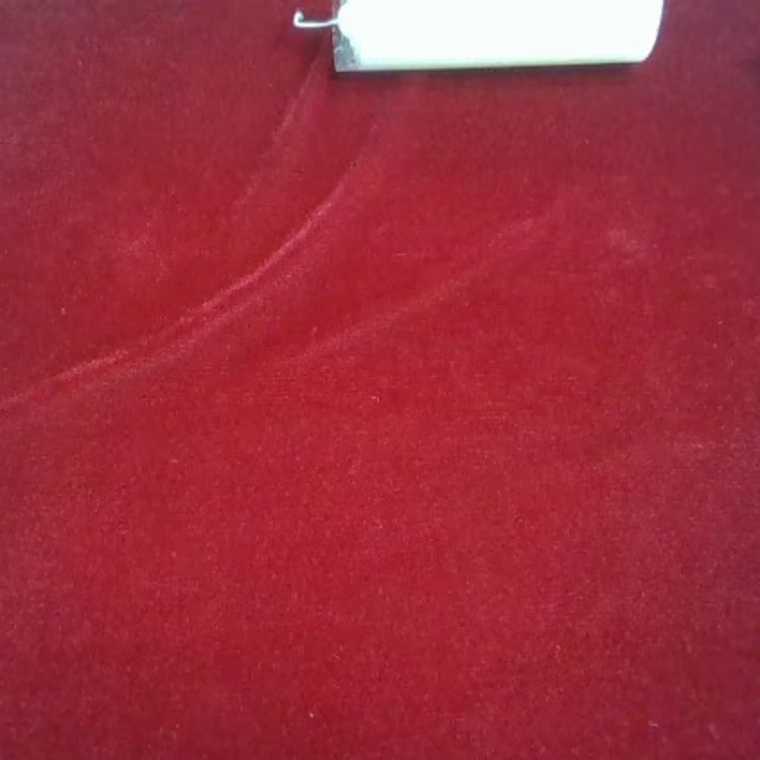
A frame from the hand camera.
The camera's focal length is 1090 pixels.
end effector approach distance the felt at (306, 462): 11in
